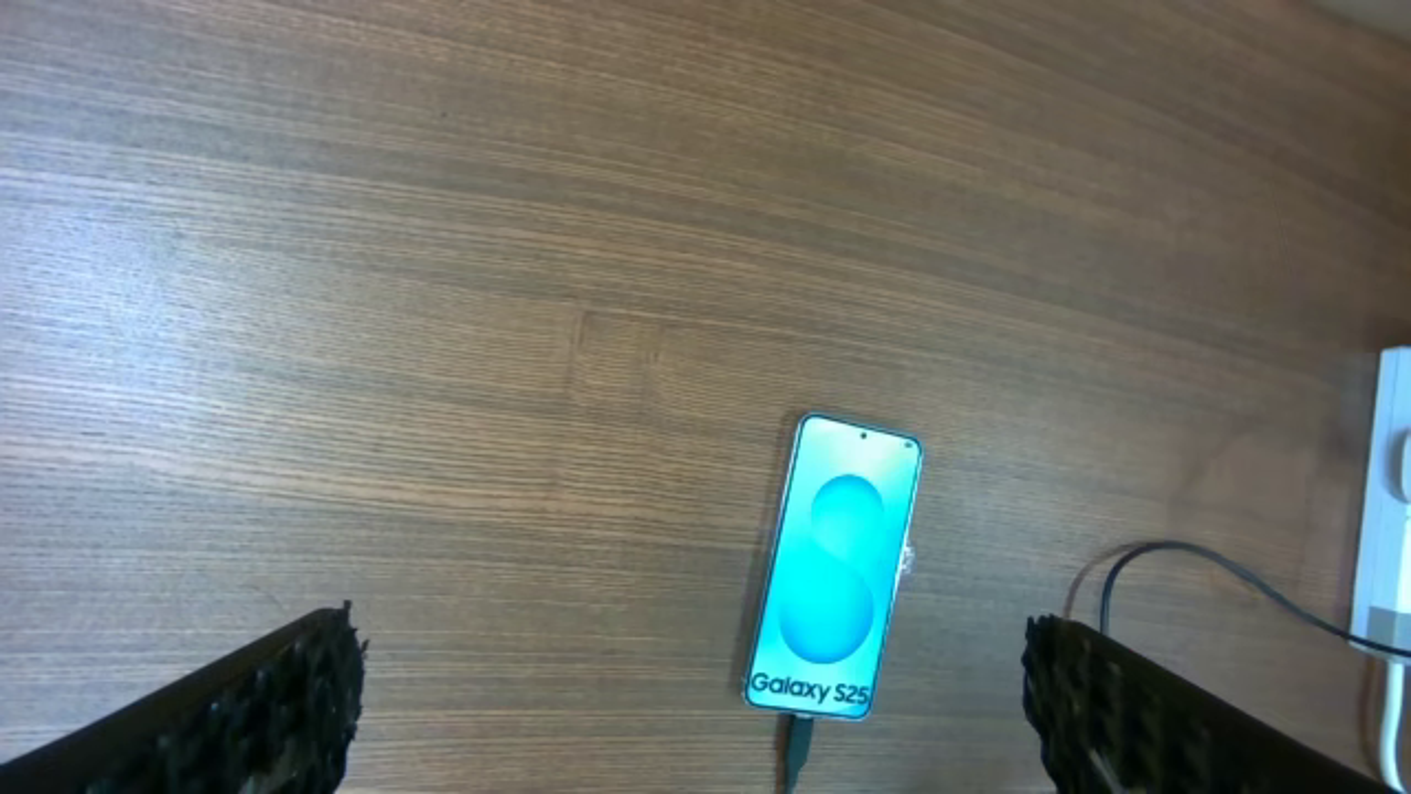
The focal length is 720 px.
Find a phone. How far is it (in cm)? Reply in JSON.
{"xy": [854, 464], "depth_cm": 36.1}
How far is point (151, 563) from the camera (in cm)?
28.3
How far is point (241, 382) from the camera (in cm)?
29.3
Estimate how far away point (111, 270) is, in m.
0.28
